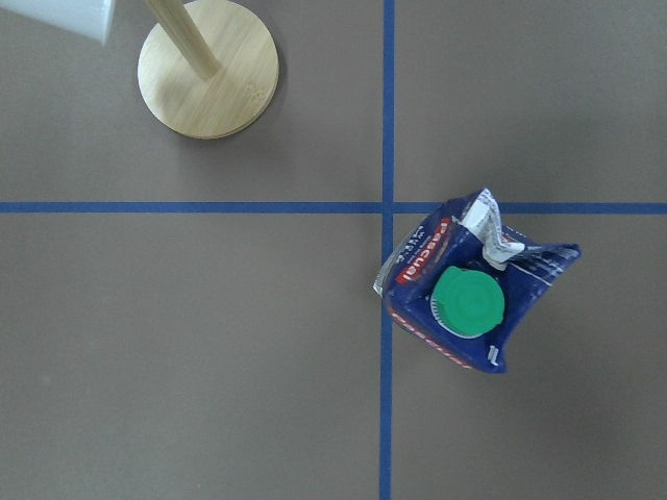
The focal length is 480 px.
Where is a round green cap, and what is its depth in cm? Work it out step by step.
Location: (466, 297)
Opposite edges: (431, 297), (504, 310)
Size in the image = √((504 − 431)² + (310 − 297)²) = 74 px
Actual size ≈ 3.6 cm
Distance from the camera = focal length × actual size / size in the image = 480 × 3.6 / 74 = 23.4 cm
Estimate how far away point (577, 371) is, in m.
0.412
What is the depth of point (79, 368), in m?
0.429
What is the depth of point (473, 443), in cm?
41.2
